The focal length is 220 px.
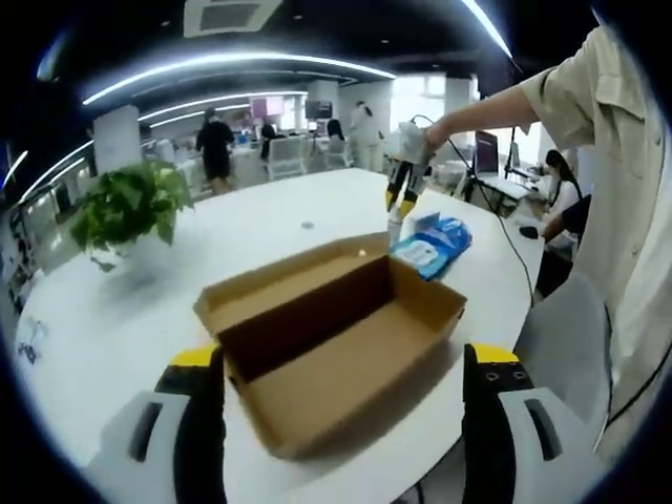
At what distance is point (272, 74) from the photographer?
3.994 m

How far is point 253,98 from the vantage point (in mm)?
2514

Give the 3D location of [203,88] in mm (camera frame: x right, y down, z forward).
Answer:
(-3554, -4055, 3587)

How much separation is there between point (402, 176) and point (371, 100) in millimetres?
6144

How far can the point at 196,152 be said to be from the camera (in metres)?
2.157

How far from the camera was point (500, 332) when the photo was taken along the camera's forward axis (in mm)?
307

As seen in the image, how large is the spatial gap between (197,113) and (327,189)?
566.1 centimetres

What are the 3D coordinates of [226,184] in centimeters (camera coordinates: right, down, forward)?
(-151.6, -84.4, 246.9)

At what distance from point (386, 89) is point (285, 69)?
8.813ft

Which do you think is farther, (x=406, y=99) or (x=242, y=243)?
(x=406, y=99)

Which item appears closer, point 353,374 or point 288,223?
point 353,374

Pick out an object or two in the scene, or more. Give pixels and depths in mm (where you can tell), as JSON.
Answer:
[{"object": "box", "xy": [336, 347], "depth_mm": 306}, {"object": "plant", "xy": [126, 205]}]

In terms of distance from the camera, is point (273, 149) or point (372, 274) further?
point (273, 149)

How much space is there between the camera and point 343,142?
3115 mm

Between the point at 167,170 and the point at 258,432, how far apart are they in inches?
23.32

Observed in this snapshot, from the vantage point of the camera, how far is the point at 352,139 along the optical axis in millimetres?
3397

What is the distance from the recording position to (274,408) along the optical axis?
21.6cm

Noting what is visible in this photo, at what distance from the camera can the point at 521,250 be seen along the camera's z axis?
546mm
